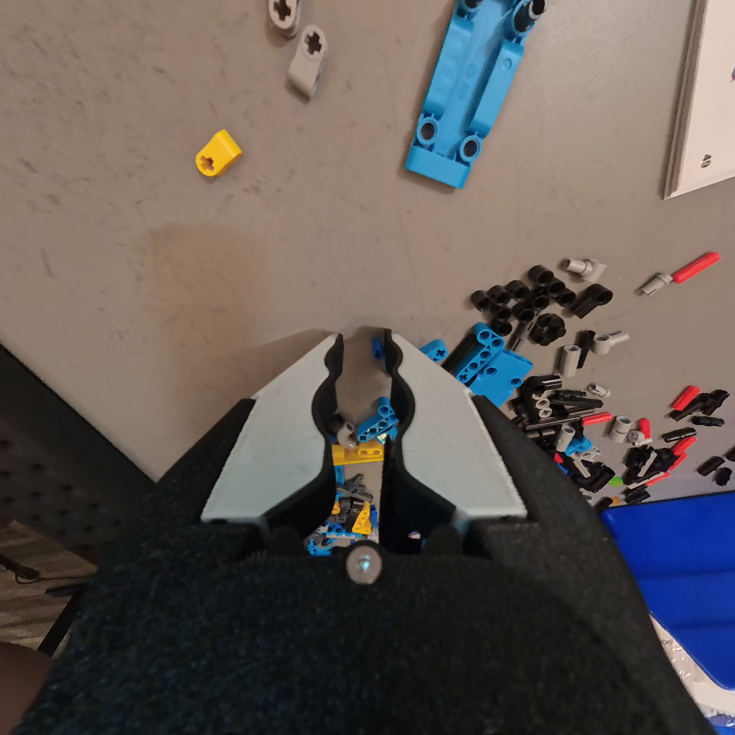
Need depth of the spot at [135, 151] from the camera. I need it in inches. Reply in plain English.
The distance from the camera to the spot at [135, 151] is 4.4 inches.

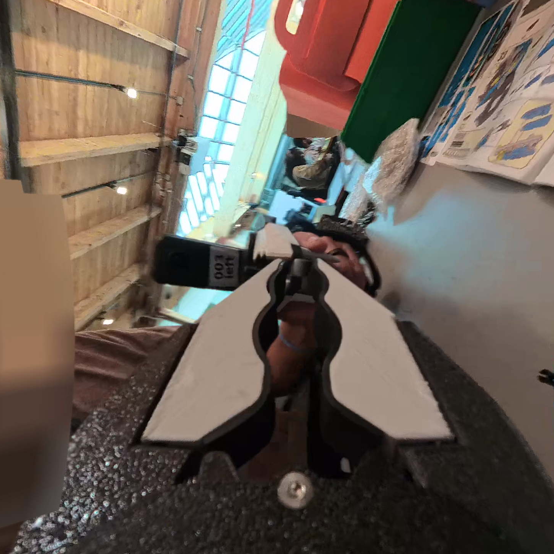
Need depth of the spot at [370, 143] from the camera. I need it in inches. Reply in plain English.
The distance from the camera to the spot at [370, 143] is 19.6 inches.

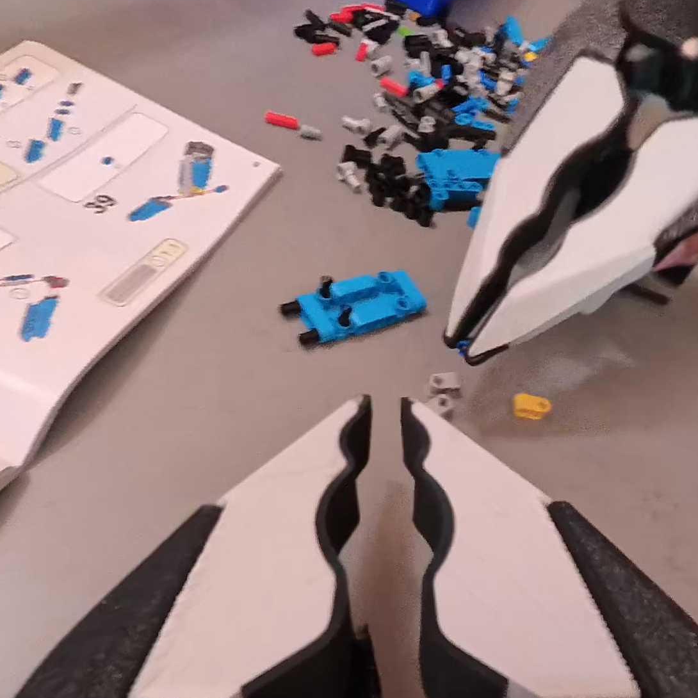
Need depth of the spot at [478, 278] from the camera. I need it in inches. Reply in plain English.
The distance from the camera to the spot at [478, 278] is 6.9 inches.

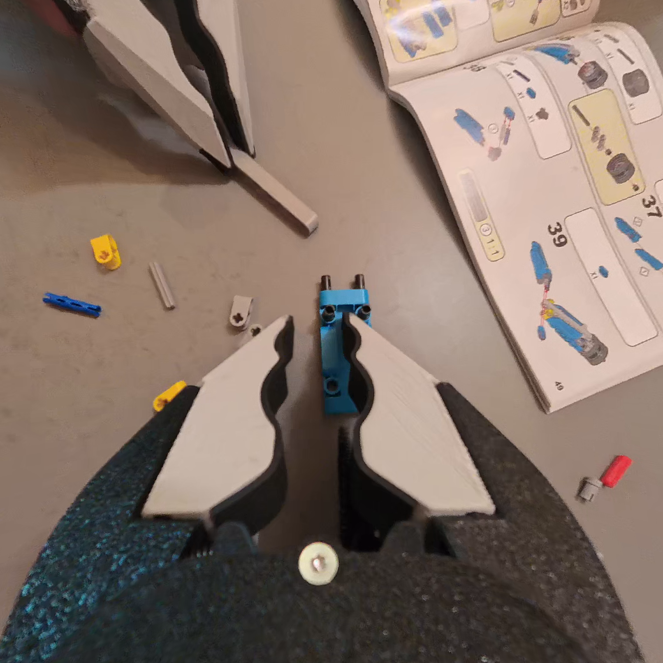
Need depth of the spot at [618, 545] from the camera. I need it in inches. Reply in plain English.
The distance from the camera to the spot at [618, 545] is 5.6 inches.

